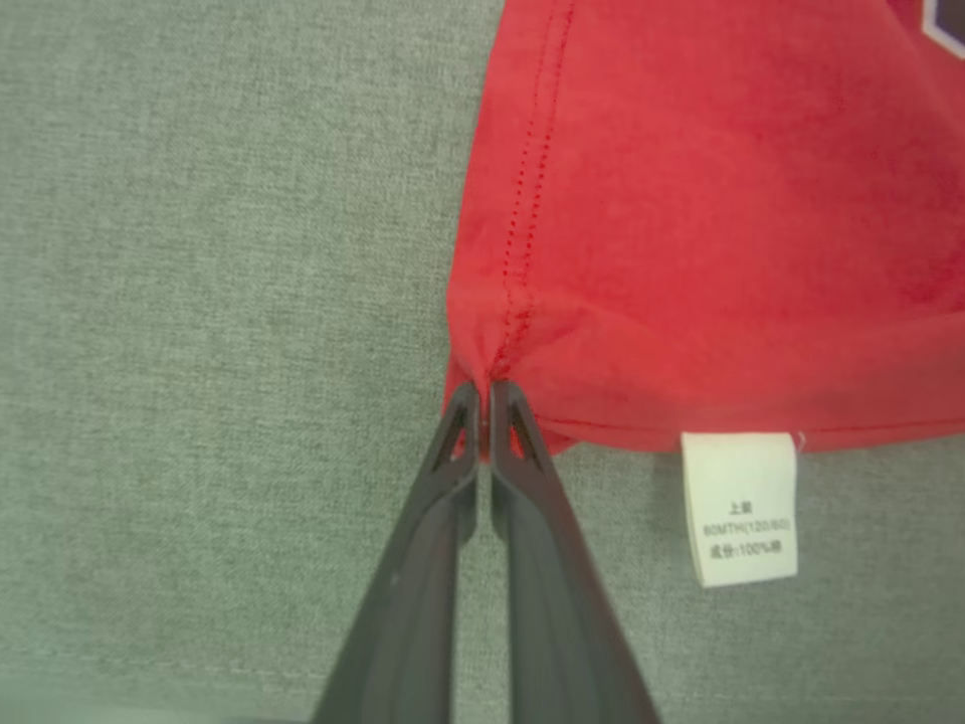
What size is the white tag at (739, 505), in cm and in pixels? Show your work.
Real span ≈ 3.3 cm
Endpoints: (738, 433), (741, 582)
Span in the image = √((741 − 738)² + (582 − 433)²) = 149 px
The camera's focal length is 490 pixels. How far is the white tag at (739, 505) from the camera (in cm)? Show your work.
Depth = focal length × real span ÷ span in the image = 490 × 3.3 ÷ 149 = 10.9 cm
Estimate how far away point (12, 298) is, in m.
0.115
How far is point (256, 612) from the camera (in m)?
0.116
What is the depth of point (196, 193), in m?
0.119
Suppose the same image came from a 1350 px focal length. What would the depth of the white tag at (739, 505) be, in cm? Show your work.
Depth = focal length × real span ÷ span in the image = 1350 × 3.3 ÷ 149 = 29.9 cm
